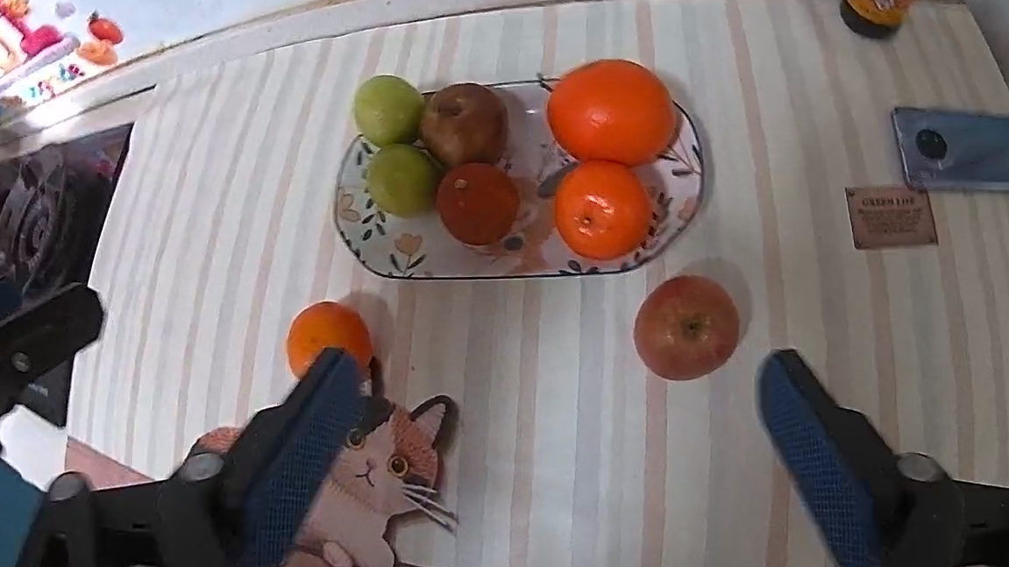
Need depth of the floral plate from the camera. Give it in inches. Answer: 15 in.
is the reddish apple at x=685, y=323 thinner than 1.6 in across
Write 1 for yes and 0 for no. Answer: 0
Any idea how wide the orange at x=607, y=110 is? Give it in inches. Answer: 3 in
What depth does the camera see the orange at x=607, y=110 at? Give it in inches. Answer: It's roughly 13 in from the lens.
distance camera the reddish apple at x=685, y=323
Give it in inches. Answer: It's roughly 11 in from the lens.
